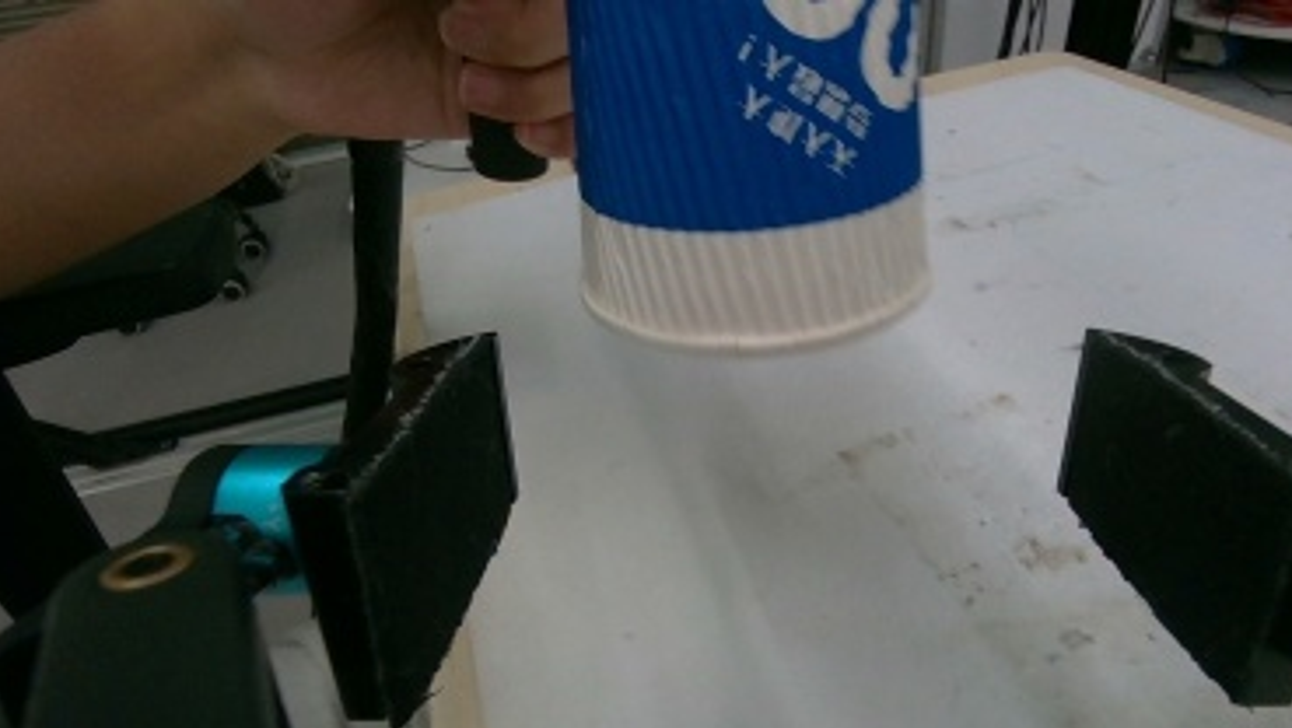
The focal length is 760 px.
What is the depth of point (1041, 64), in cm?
60.0
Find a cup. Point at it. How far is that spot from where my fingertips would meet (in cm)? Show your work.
Where the fingertips would meet: pixel (788, 463), depth ≈ 11.2 cm
Cup: pixel (747, 166), depth ≈ 12.5 cm
Forward = object depth - fingertip depth = 12.5 - 11.2 = 1.3 cm
Right of the fingertips ≈ -0.6 cm
Down from the fingertips ≈ -4.8 cm
Distance = √(forward² + right² + down²) = √(1.3² + (-0.6)² + (-4.8)²) = 5.0 cm
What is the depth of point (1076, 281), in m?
0.357
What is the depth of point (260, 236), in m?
1.835
